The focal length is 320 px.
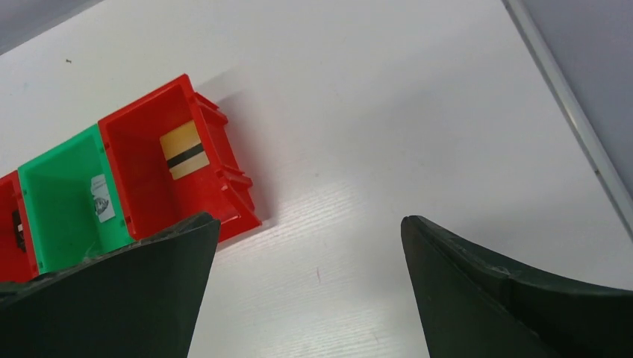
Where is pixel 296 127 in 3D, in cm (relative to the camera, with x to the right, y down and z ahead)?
(-2.1, -6.0, 39.1)

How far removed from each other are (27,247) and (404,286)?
1.375 feet

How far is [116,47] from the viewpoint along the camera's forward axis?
470 millimetres

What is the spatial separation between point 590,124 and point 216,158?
15.20 inches

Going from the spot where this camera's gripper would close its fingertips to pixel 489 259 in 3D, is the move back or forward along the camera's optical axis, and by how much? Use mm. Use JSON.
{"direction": "back", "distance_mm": 64}

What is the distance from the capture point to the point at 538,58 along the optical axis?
0.344m

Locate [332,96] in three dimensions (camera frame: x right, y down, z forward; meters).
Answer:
(0.022, -0.097, 0.387)

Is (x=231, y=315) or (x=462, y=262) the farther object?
(x=231, y=315)

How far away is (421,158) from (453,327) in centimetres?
28.0

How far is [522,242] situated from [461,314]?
0.289 metres

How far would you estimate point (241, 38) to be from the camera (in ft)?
1.397

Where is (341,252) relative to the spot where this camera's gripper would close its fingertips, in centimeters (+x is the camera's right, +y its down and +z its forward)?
(3.3, 6.5, 21.0)

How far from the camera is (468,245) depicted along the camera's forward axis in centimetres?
9.9

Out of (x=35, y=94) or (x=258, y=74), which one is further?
(x=35, y=94)

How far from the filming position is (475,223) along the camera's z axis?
33.4cm

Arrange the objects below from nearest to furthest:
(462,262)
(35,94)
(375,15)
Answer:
(462,262), (375,15), (35,94)

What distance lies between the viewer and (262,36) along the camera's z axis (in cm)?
41.9

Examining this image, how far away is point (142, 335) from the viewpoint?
0.275 ft

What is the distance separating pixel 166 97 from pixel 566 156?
0.425 metres

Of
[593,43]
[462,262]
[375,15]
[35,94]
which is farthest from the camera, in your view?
[35,94]

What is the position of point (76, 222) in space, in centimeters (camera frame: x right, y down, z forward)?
(-30.1, 5.7, 40.4)

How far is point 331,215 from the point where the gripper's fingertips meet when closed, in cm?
22.1

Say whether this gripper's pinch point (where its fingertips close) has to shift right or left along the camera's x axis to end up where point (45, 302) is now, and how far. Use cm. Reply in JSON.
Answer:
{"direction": "left", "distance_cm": 4.3}

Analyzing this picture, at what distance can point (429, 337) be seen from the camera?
0.371 ft

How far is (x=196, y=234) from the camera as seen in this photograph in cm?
12.1

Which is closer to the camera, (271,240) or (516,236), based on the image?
(516,236)

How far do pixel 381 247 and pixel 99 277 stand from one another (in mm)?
310
